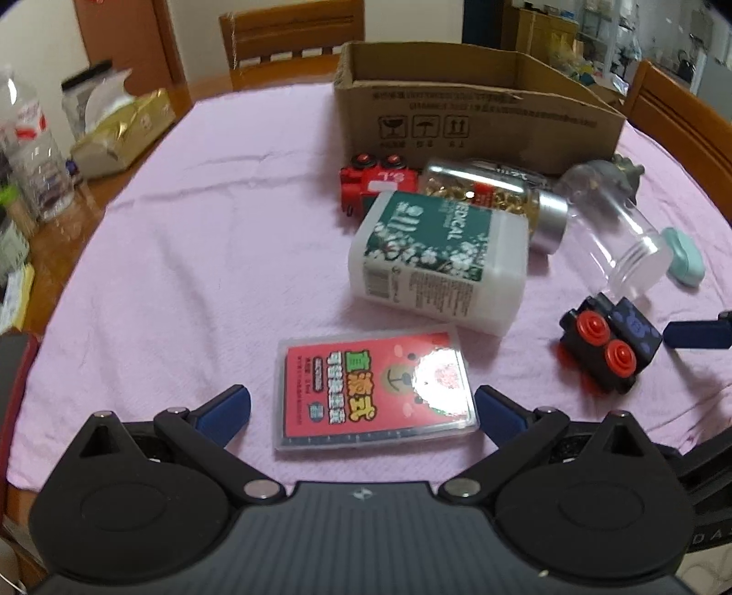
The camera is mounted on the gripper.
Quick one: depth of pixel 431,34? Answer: 154.6 cm
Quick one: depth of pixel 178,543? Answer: 4.0 cm
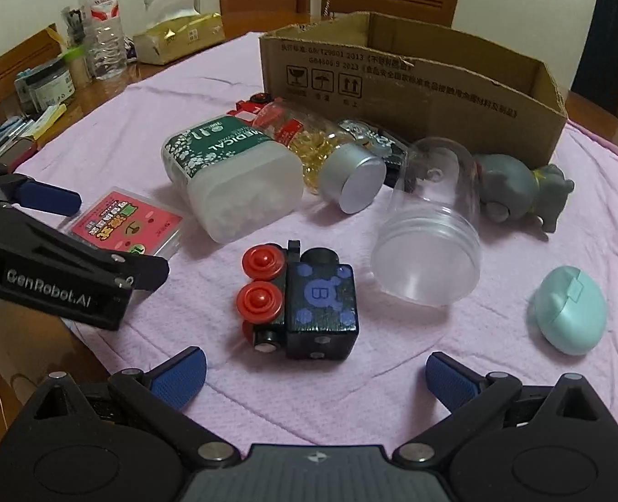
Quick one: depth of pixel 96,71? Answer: 43.4 cm
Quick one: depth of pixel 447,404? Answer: 10.7 cm
